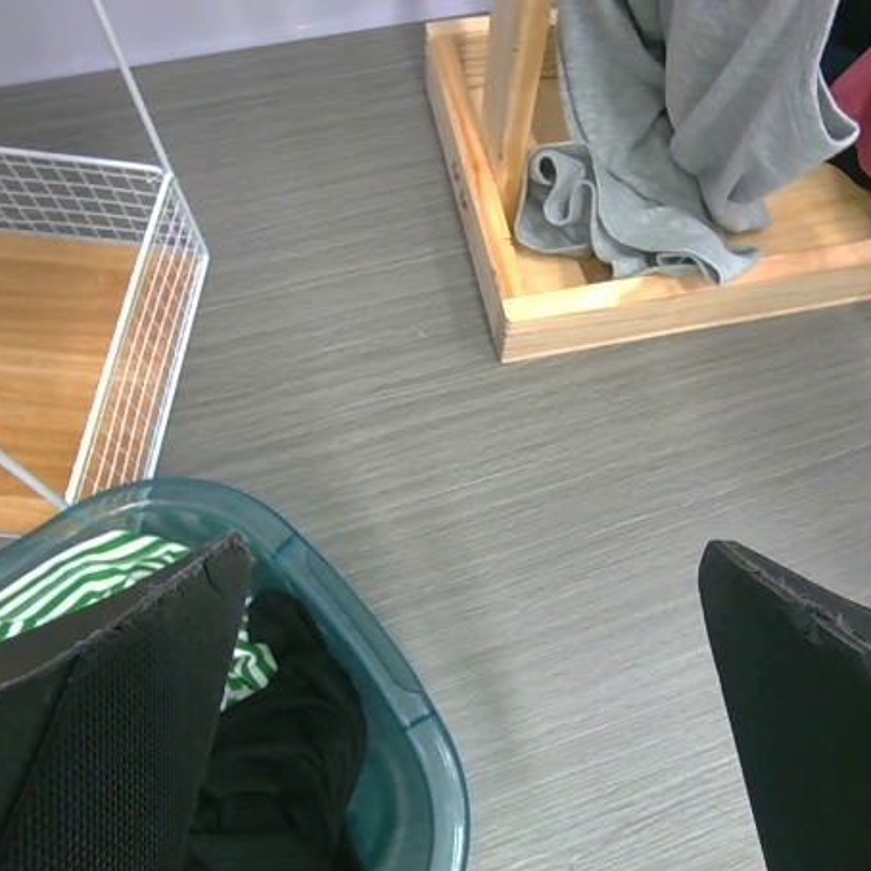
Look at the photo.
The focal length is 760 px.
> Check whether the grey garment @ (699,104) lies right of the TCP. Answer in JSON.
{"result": true}
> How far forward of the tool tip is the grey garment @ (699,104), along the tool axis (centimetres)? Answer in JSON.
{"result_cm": 30.9}
